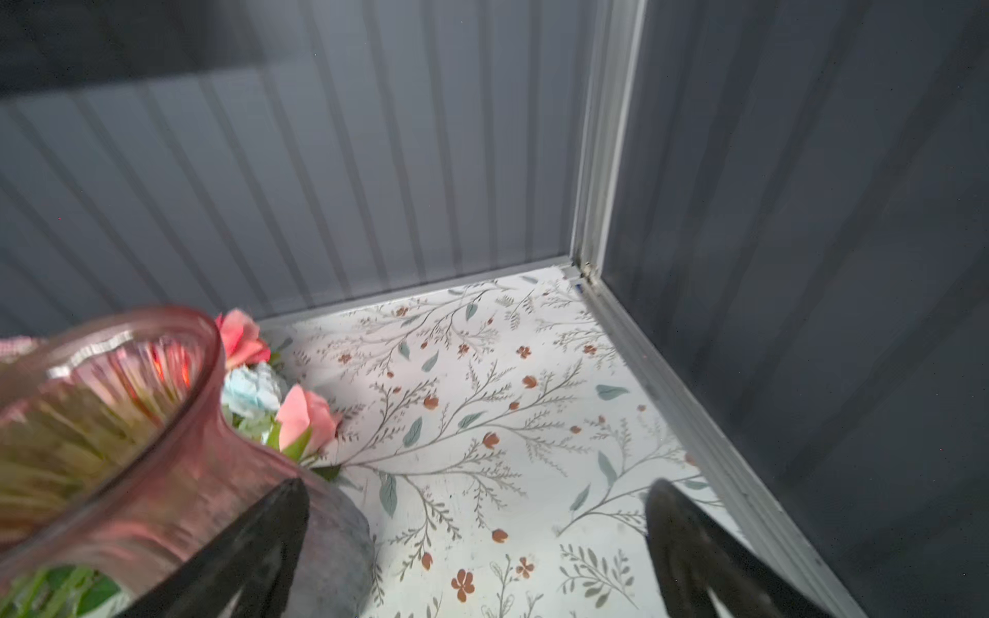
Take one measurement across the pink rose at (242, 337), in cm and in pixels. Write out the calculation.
Real size ≈ 5.4 cm
Edges: (235, 309), (249, 363)
Size in the image = √((249 − 235)² + (363 − 309)²) = 56 px
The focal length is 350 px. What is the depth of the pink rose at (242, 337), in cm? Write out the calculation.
Depth = focal length × real size ÷ size in the image = 350 × 5.4 ÷ 56 = 33.8 cm
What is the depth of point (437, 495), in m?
0.294
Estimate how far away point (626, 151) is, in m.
0.427
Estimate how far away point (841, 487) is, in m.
0.250
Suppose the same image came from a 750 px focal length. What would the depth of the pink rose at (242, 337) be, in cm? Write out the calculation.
Depth = focal length × real size ÷ size in the image = 750 × 5.4 ÷ 56 = 72.3 cm
